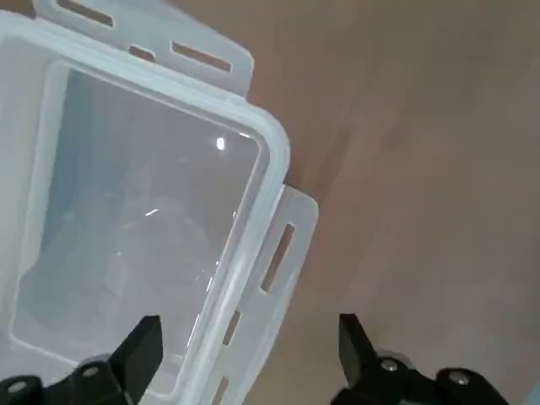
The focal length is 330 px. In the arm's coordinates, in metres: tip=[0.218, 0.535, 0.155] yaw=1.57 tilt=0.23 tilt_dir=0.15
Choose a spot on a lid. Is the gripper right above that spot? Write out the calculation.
Lid: pixel (141, 177)
Going straight down, the gripper lands at: (255, 228)
Offset right in the image ≈ -0.096 m
Offset up in the image ≈ 0.032 m
Image right, in the arm's axes = (cos(yaw), sin(yaw)) = (cos(1.57), sin(1.57)) = (0.001, 1.000)
Image up, in the arm's axes = (-sin(yaw), cos(yaw)) = (-1.000, 0.001)
Move = offset right * image right + offset up * image up = -0.096 * (0.001, 1.000) + 0.032 * (-1.000, 0.001) = (-0.032, -0.096) m
Target = tip + move = (0.218, 0.535) + (-0.032, -0.096) = (0.186, 0.439) m
Distance to move = sqrt((-0.032)^2 + (-0.096)^2) = 0.101 m
Lined up (within 0.02 m)? 0.101 >= 0.02, so no
